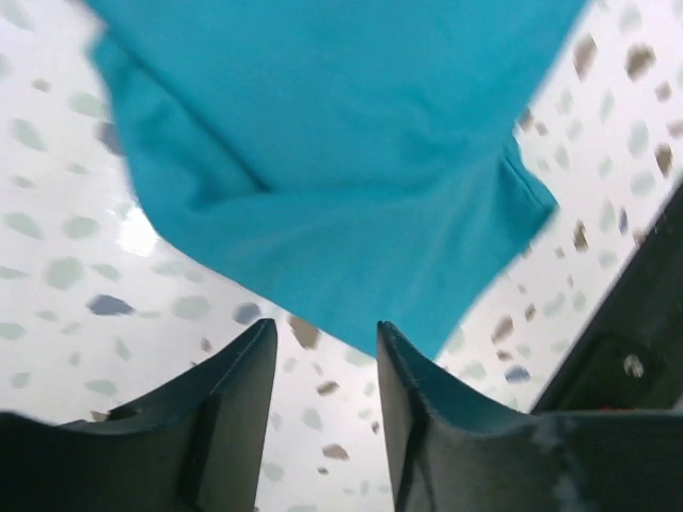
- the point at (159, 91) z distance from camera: 18.9 centimetres
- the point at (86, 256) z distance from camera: 21.3 centimetres
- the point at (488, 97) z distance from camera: 22.9 centimetres
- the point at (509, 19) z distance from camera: 21.9 centimetres
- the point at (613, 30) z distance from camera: 23.6 centimetres
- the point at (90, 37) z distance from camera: 18.3 centimetres
